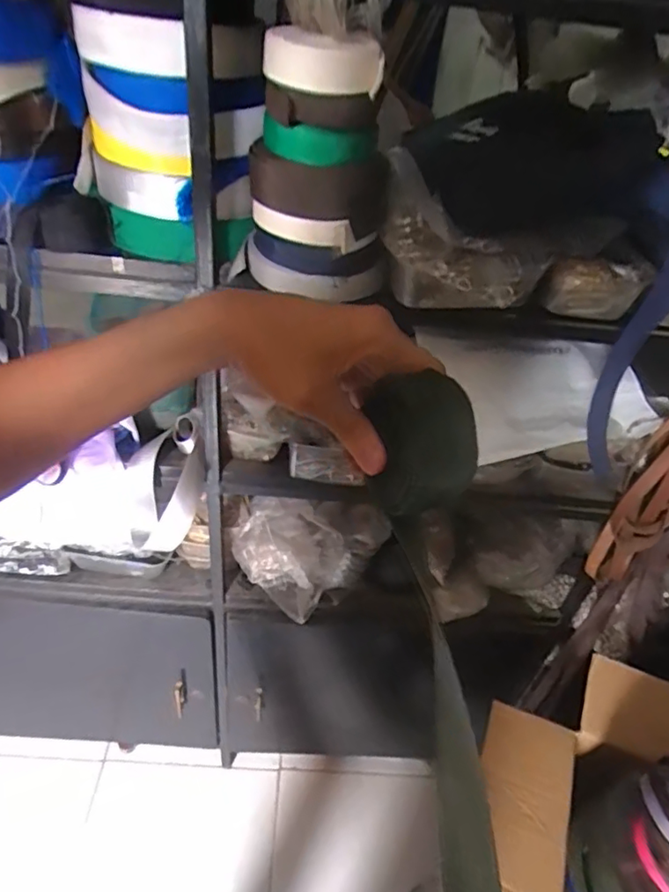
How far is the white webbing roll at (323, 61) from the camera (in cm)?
44.9
